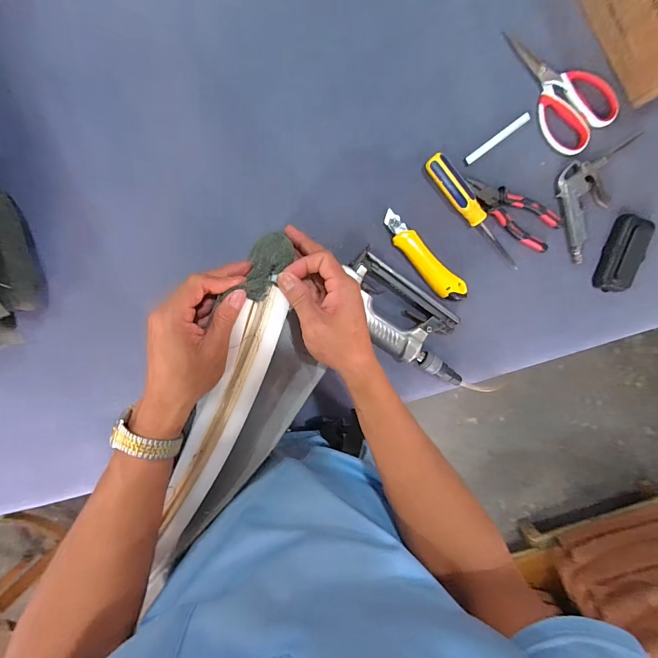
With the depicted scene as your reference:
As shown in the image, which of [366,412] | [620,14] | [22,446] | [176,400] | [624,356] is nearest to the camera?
[176,400]

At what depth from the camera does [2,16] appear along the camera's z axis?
1.570 ft

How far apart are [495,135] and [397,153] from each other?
5.63 inches

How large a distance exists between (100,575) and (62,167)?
0.527m

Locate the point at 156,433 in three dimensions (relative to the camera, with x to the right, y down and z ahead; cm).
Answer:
(-14.8, 9.0, 29.8)

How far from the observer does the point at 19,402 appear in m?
0.594

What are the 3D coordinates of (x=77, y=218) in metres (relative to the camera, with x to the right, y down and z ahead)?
(-0.374, -0.164, 0.522)

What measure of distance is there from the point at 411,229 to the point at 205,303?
324mm

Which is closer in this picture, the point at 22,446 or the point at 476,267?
the point at 476,267

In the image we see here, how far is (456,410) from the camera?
1.328 meters

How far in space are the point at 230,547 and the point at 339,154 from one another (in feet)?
1.603

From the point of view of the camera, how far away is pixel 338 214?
0.513 meters

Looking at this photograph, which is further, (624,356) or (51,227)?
(624,356)

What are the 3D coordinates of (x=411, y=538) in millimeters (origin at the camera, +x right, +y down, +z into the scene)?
(78, 197, 327)

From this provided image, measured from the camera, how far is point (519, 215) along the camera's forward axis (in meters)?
0.511

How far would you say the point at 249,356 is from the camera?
0.354 metres

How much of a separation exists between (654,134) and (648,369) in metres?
1.145

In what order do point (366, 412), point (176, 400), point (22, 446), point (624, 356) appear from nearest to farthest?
point (176, 400) < point (366, 412) < point (22, 446) < point (624, 356)

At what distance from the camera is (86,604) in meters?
0.260

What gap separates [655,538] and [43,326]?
5.681ft

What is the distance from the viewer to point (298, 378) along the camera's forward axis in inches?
15.40

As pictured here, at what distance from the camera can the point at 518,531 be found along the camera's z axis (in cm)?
137.5

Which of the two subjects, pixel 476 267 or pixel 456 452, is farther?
pixel 456 452
